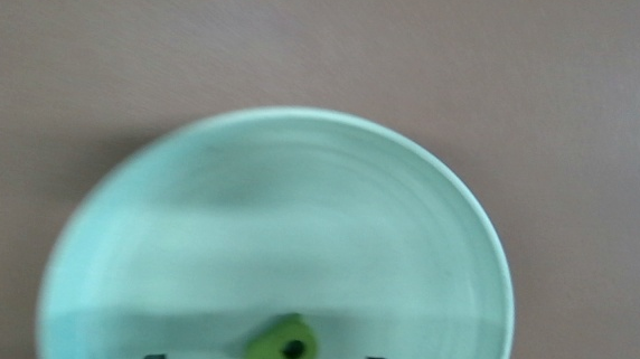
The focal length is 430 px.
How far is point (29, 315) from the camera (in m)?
0.20
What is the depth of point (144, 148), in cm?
18.3
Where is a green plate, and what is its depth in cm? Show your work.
Pixel: (256, 216)
Endpoints: (41, 296), (511, 296)
Apparent size = 511 - 41 = 470 px
Physical size ~ 19.3 cm
Depth = focal length * physical size / apparent size = 430 * 19.3 / 470 = 17.7 cm
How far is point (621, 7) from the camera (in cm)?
19.0
